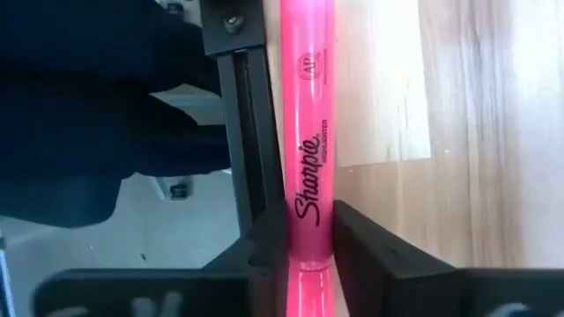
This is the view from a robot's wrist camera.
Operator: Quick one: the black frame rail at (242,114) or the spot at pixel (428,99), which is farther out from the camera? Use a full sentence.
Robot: Of the spot at pixel (428,99) and the black frame rail at (242,114), the camera is farther from the black frame rail at (242,114).
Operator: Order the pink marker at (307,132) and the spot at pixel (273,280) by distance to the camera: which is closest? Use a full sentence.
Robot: Between the pink marker at (307,132) and the spot at pixel (273,280), the lens is nearest to the spot at pixel (273,280).
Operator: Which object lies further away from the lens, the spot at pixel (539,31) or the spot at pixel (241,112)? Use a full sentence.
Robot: Of the spot at pixel (539,31) and the spot at pixel (241,112), the more remote from the camera is the spot at pixel (241,112).
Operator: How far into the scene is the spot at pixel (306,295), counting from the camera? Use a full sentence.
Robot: In camera coordinates, the spot at pixel (306,295) has a depth of 8.7 centimeters.
